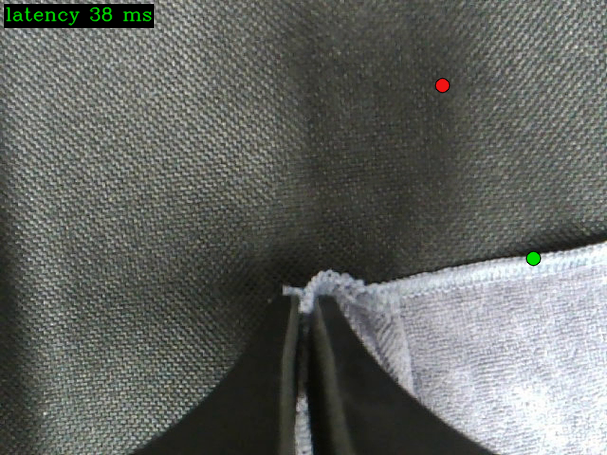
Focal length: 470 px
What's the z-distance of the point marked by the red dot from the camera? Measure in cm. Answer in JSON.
{"estimate_cm": 13.9}

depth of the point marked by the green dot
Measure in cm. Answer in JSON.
{"estimate_cm": 14.0}

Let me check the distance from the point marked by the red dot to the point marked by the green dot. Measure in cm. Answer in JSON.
{"estimate_cm": 5.8}

